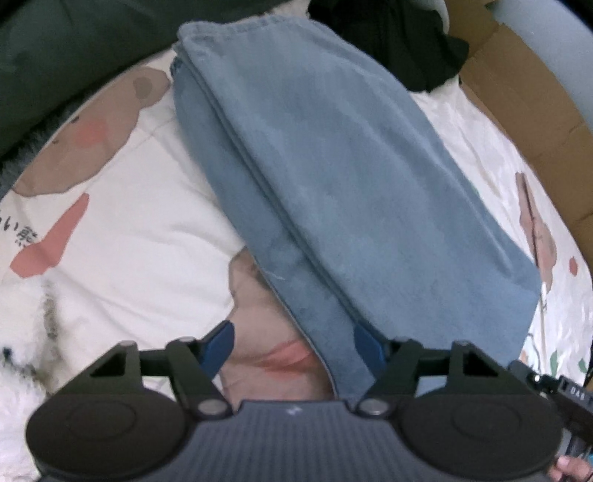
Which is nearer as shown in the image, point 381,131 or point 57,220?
point 57,220

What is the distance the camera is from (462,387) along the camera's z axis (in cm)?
6.1

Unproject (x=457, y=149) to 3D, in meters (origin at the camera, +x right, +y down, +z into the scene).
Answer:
(0.224, -0.151, 0.315)

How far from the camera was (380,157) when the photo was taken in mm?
229

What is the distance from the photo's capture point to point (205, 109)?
0.197 metres

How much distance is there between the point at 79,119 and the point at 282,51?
21.8 centimetres

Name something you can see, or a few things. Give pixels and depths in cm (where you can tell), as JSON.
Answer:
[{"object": "cream bedsheet", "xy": [129, 208], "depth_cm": 19.2}, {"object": "cardboard box", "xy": [519, 92]}, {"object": "black garment", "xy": [400, 44], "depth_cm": 28.1}]

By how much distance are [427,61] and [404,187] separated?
0.826ft

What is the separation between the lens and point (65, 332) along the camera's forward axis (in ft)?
0.486

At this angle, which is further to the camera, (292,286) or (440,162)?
(440,162)

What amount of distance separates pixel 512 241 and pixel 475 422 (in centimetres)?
32.1

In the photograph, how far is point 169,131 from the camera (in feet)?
0.713

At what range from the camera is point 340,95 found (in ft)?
0.753

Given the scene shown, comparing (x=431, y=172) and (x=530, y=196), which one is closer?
(x=431, y=172)

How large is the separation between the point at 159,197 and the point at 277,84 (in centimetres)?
14.2

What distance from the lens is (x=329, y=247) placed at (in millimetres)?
190

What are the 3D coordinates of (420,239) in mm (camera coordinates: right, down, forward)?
(112, -18, 230)

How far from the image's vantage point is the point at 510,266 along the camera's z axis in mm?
264
